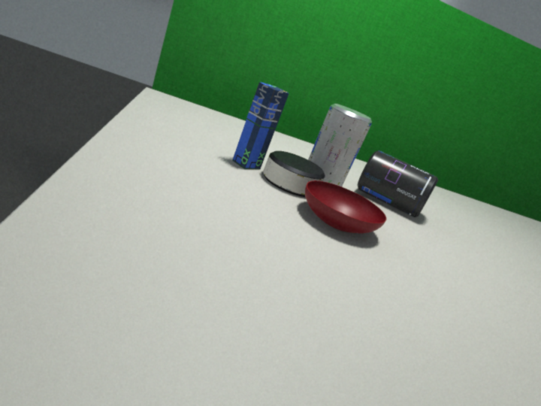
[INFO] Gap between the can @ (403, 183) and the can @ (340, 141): 33 mm
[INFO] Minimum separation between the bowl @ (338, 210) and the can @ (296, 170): 5 mm
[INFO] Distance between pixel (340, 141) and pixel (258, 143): 121 mm
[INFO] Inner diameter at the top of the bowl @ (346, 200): 105 mm
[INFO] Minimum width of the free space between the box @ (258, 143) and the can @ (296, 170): 6 mm
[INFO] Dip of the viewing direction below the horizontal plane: 21°
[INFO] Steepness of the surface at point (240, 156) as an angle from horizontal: 90°
